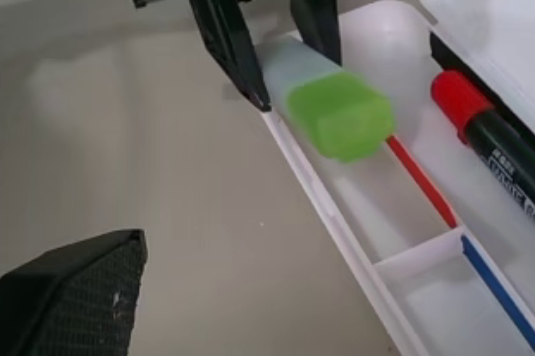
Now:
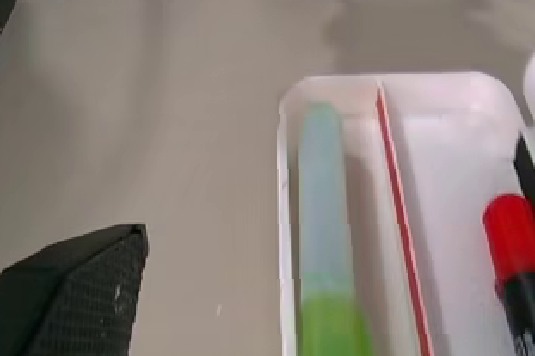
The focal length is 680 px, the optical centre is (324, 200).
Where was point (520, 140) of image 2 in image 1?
[432, 36]
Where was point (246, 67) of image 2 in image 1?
[200, 56]
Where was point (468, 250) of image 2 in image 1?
[427, 122]
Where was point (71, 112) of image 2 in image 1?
[75, 133]
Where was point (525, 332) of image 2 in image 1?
[493, 152]
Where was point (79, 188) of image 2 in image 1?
[114, 182]
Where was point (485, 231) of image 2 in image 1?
[436, 103]
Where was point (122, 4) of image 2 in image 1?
[72, 41]
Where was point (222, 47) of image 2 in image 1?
[173, 47]
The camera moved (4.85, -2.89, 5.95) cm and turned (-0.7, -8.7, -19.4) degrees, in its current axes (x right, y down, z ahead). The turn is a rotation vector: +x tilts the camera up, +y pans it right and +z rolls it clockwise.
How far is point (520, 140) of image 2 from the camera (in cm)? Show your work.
In image 1: (432, 36)
Lens distortion: small
Without the rotation = (432, 36) rotated by (0.7, 8.7, 19.4) degrees = (593, 85)
Disparity in x = 593 - 520 = 73 px
Pixels from centre = 593 - 324 = 269 px
Depth = (focal length × move right - pixels from centre × move ahead) / disparity = (680 × 4.85 - 269 × 5.95) / 73 = (3298 - 1600.55) / 73 = 1697.45 / 73 = 23.3 cm
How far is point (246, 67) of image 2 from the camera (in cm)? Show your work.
In image 1: (200, 56)
Lens distortion: small
Without the rotation = (200, 56) rotated by (0.7, 8.7, 19.4) degrees = (358, 33)
Disparity in x = 358 - 246 = 112 px
Pixels from centre = 358 - 324 = 34 px
Depth = (focal length × move right - pixels from centre × move ahead) / disparity = (680 × 4.85 - 34 × 5.95) / 112 = (3298 - 202.3) / 112 = 3095.7 / 112 = 27.6 cm
